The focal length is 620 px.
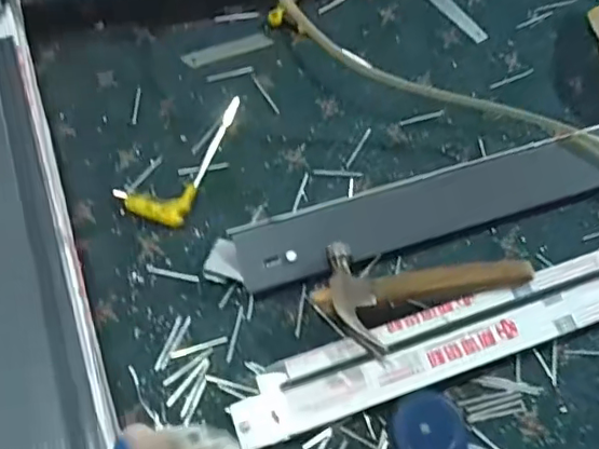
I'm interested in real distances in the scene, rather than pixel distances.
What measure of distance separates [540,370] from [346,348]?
184mm

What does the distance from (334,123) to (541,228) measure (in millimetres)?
241

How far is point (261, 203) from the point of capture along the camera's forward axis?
0.63 meters

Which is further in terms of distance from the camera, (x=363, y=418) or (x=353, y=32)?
(x=353, y=32)

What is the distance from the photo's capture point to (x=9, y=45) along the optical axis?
639mm

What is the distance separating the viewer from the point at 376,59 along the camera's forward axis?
70.6 centimetres

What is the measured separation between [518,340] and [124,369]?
13.84 inches

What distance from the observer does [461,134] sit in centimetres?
66.2

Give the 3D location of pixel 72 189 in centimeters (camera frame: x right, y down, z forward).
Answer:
(-22.7, -3.5, 63.7)

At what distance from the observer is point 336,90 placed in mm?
689

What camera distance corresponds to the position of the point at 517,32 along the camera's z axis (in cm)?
71.8

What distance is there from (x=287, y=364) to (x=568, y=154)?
355mm

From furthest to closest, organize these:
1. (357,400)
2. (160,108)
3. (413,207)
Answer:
(160,108)
(413,207)
(357,400)

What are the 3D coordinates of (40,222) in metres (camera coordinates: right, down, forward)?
(-0.221, -0.001, 0.543)

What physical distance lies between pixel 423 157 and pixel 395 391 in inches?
9.84

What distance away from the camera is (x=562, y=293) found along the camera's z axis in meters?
0.56

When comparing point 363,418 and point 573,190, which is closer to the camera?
point 363,418

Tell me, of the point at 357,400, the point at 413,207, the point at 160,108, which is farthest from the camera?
the point at 160,108

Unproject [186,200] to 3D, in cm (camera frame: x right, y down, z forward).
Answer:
(-11.2, -2.4, 62.4)

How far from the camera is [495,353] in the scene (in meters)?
0.55

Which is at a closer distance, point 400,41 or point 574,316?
point 574,316

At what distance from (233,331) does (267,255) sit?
7.7 centimetres

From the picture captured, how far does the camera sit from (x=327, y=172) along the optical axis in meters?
0.65
